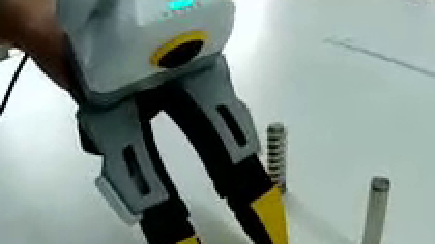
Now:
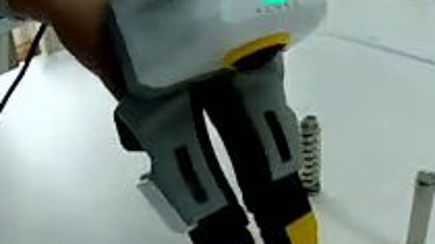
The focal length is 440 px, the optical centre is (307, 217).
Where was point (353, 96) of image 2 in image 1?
[327, 98]
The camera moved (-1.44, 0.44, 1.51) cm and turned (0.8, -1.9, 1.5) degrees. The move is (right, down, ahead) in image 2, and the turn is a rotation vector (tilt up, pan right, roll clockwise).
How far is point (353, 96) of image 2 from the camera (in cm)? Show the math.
Same point in image 1: (327, 98)
Lens distortion: too large to triangulate
Estimated depth ≈ 46.4 cm
